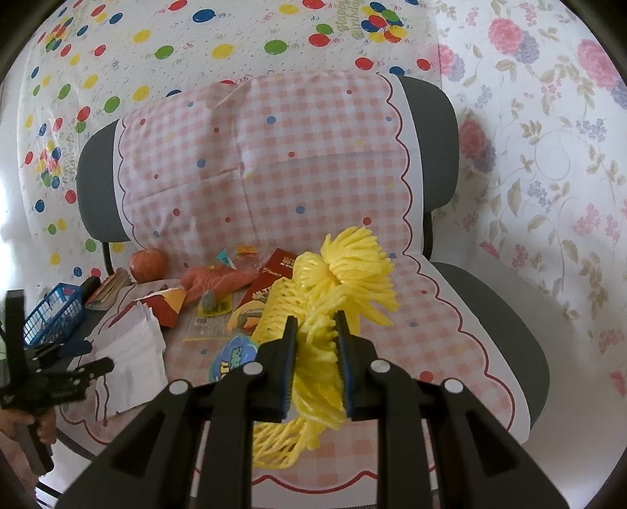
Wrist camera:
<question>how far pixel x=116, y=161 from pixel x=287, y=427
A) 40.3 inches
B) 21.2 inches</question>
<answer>B)</answer>
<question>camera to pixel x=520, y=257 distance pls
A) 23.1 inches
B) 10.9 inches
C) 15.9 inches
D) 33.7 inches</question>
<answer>C)</answer>
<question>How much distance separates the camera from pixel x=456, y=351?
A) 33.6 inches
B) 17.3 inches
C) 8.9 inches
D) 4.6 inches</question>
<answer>C)</answer>
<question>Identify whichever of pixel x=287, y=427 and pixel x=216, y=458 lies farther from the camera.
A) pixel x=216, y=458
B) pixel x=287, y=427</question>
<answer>B)</answer>
